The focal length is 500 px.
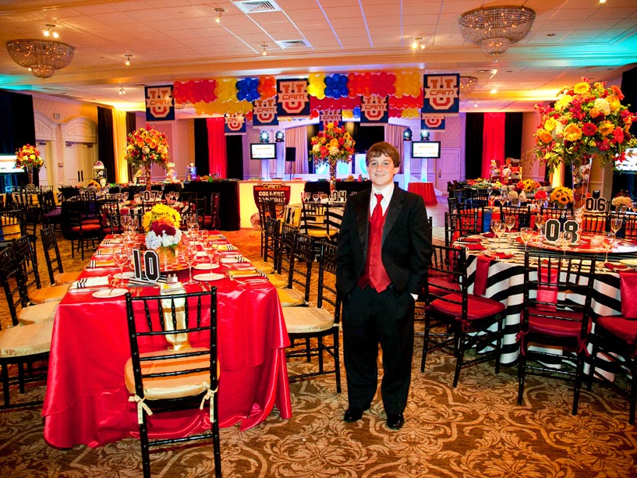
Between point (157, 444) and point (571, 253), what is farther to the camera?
point (571, 253)

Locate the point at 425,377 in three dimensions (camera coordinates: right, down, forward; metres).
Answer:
(0.83, 1.08, 3.90)

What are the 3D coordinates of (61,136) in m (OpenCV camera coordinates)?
(-7.82, -3.13, 15.04)

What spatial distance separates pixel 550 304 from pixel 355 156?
17017mm

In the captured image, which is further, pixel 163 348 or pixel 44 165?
pixel 44 165

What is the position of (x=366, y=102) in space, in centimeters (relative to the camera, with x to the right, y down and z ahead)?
(97, -277, 1015)

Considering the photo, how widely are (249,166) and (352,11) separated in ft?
46.1

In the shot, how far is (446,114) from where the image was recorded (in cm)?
937

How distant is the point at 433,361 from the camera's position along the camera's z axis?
13.8 feet

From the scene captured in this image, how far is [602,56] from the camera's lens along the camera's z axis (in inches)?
380

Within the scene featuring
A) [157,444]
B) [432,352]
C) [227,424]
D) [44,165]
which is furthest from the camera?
[44,165]

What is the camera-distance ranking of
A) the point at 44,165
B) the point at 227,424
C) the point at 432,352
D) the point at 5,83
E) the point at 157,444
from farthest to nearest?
the point at 44,165, the point at 5,83, the point at 432,352, the point at 227,424, the point at 157,444

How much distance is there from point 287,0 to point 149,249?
436 cm

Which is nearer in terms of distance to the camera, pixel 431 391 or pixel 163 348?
pixel 163 348

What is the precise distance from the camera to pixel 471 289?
4.35 metres

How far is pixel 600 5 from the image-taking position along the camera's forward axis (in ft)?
22.1

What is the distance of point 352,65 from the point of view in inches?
387

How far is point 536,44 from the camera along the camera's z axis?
898 centimetres

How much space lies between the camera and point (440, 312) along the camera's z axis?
377 cm

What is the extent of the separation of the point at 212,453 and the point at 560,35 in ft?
28.2

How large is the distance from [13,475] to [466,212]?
696cm

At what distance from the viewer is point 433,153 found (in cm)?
1843

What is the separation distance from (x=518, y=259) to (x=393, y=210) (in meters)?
1.61
